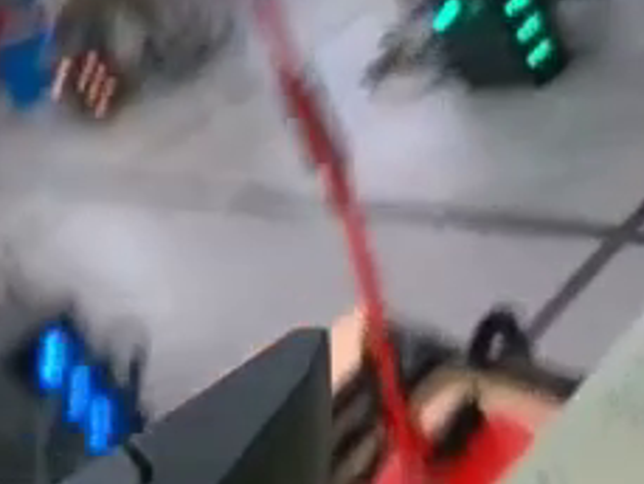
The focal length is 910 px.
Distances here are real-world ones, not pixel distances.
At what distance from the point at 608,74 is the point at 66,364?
7.152 ft

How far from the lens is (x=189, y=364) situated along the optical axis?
293.3 centimetres

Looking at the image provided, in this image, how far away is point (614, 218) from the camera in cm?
253.3

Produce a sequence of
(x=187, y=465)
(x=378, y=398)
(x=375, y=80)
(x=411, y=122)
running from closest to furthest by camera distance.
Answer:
(x=187, y=465) < (x=378, y=398) < (x=411, y=122) < (x=375, y=80)

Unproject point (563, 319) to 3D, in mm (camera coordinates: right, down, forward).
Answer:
(617, 196, 2270)

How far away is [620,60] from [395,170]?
0.975 m

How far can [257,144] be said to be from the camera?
442.6 cm

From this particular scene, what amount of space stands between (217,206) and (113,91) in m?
2.568

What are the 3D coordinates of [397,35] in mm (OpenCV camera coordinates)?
(403, -1076, 4706)

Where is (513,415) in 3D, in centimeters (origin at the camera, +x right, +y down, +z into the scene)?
(16.1, 14.5, 75.6)

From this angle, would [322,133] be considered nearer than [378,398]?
Yes

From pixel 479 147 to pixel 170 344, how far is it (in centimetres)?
130.1

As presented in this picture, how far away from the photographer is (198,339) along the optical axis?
305.5cm

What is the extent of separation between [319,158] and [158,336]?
100.58 inches

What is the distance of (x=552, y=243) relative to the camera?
2.575 m

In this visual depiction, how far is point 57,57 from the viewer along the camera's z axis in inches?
236.48

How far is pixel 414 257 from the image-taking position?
9.461 ft

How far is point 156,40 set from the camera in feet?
20.112

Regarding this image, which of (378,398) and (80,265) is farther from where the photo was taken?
(80,265)

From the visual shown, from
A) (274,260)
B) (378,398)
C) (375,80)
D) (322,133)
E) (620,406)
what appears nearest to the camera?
(620,406)

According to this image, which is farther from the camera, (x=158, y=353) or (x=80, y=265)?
(x=80, y=265)

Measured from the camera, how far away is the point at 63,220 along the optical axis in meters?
4.728

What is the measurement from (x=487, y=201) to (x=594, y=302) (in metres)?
0.763
